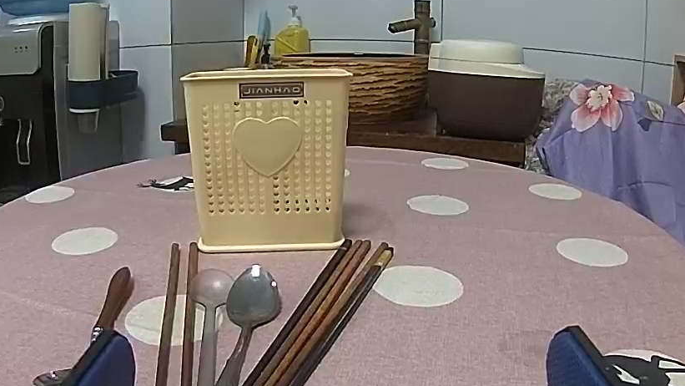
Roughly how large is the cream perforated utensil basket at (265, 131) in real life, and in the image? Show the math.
Real size ≈ 15.7 cm
Edges: (266, 70), (267, 249)
Size in the image = sqrt((267 - 266)^2 + (249 - 70)^2) = 179 px
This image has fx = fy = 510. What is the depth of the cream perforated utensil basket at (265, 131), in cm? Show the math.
Distance from the camera = focal length * real size / size in the image = 510 * 15.7 / 179 = 44.7 cm
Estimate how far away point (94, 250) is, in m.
0.440
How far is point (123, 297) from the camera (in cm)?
35.9
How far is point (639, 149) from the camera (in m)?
0.832
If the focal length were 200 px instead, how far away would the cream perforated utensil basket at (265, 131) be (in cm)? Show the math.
Distance from the camera = focal length * real size / size in the image = 200 * 15.7 / 179 = 17.5 cm
